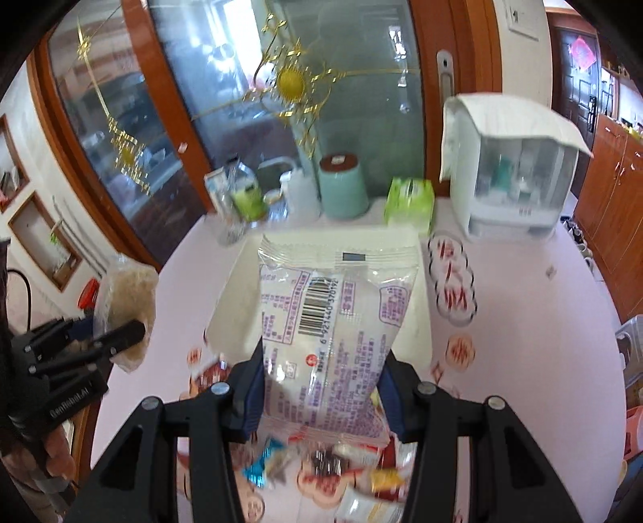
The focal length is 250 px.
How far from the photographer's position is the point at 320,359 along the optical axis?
9.2 centimetres

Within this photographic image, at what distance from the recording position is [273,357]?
0.306 feet

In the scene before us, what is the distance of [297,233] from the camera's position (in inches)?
17.25

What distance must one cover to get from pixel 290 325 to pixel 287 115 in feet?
1.880

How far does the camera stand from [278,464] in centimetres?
25.3

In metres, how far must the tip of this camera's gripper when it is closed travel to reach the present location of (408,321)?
0.280

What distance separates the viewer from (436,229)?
49.0 cm

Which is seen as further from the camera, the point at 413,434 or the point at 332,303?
the point at 332,303

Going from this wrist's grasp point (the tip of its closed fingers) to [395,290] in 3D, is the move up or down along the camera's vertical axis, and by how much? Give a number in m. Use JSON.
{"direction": "up", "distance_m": 0.031}

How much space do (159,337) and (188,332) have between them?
9.0cm

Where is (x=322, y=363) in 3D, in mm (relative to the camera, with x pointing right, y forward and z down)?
(0, 92, 33)

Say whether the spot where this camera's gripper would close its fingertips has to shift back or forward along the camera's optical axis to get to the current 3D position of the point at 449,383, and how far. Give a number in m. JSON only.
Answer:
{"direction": "forward", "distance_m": 0.166}

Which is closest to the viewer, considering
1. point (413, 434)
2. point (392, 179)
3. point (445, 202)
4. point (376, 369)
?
point (413, 434)

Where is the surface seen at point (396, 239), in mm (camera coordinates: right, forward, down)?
(127, 407, -65)

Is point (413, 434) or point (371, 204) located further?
point (371, 204)

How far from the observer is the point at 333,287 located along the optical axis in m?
0.101

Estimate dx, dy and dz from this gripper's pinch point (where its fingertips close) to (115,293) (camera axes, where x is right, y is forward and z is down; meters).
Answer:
(-0.160, 0.009, -0.024)

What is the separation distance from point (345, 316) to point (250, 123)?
0.614 m

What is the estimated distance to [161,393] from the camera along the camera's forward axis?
14.38 inches

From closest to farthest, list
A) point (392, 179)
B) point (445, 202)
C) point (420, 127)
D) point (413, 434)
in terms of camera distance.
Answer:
point (413, 434) → point (420, 127) → point (445, 202) → point (392, 179)

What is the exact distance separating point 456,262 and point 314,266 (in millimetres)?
413

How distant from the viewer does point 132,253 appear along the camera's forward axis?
1.037m

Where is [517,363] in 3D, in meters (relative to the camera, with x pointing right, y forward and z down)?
(0.305, 0.276, 0.135)

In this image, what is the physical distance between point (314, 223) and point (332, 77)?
35.8cm

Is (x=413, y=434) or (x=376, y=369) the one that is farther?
(x=376, y=369)

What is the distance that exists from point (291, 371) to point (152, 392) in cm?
47.4

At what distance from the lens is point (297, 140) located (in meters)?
0.548
